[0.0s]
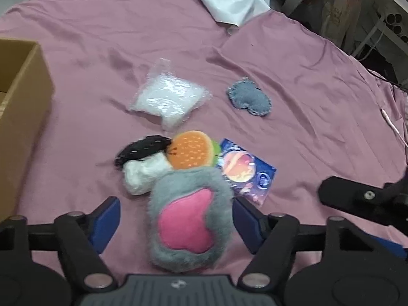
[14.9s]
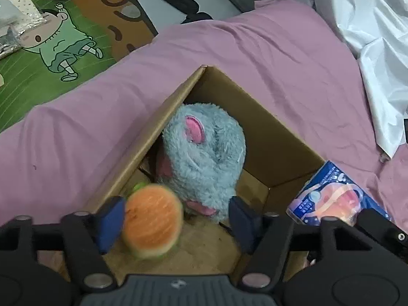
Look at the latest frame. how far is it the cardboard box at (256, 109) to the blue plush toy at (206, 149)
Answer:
5.5 cm
